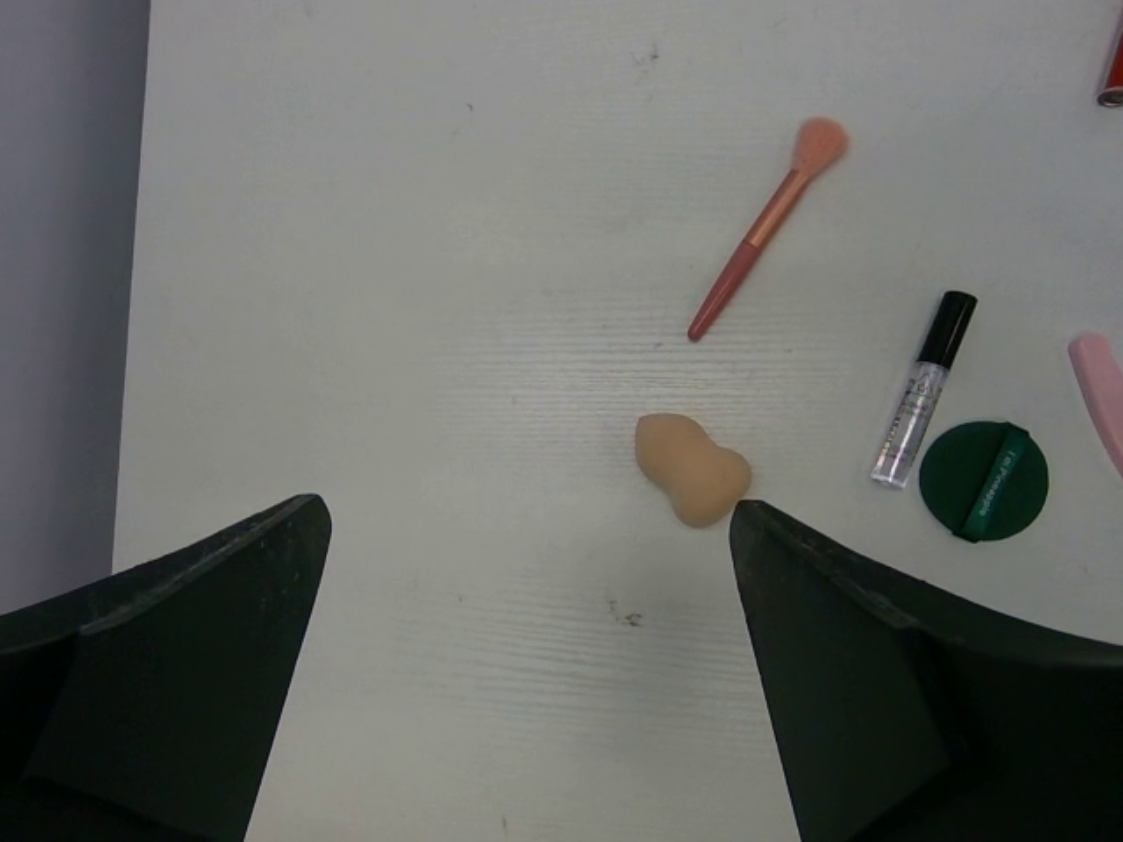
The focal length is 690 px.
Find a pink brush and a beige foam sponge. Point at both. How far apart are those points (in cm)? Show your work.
Pink brush: pixel (1097, 369), depth ≈ 28.9 cm
Beige foam sponge: pixel (704, 478), depth ≈ 28.8 cm
Offset in the image plane ≈ 17.5 cm
Depth offset = 28.9 - 28.8 = 0.1 cm
Distance = √(offset in the image plane² + depth offset²) = √(17.5² + 0.1²) = 17.5 cm
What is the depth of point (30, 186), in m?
0.359
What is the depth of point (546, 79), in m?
0.344
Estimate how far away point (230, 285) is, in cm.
37.0
